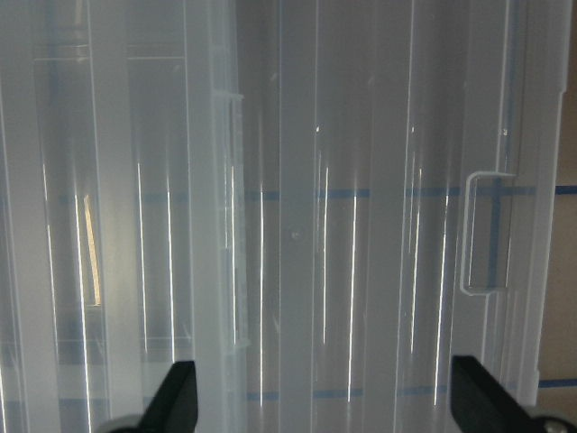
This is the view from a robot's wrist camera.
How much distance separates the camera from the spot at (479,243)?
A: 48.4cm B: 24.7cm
A
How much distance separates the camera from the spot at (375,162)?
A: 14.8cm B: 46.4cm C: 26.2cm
B
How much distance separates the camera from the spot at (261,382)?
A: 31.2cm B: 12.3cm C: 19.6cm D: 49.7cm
D
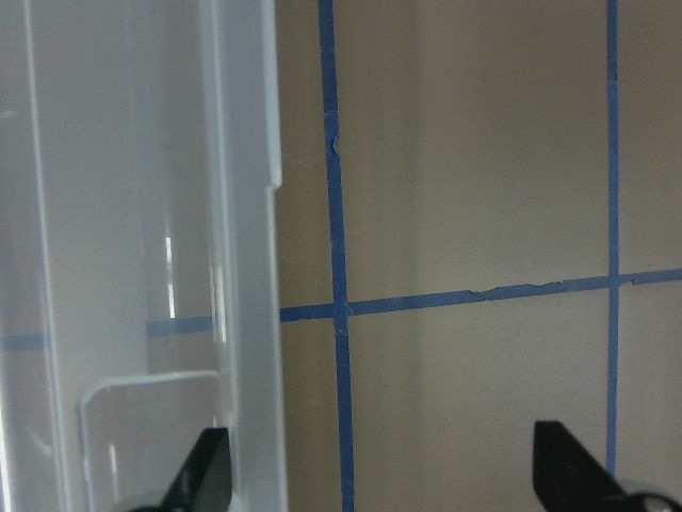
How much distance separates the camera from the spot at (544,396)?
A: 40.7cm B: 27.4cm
A
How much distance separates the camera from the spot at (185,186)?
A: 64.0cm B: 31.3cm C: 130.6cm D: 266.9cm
B
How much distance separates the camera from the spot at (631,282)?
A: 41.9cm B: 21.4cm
A
